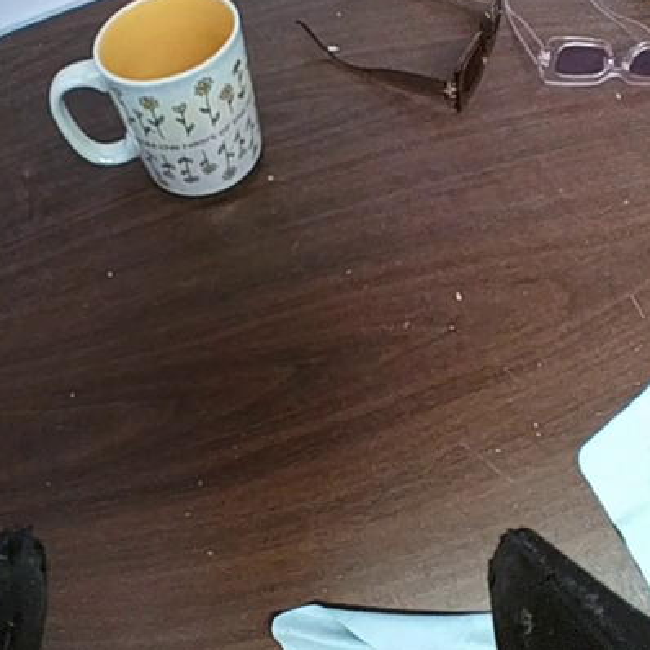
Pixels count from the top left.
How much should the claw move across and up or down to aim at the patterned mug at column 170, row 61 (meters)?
0.067 m to the left, then 0.080 m up
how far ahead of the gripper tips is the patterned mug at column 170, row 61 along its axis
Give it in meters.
0.313 m
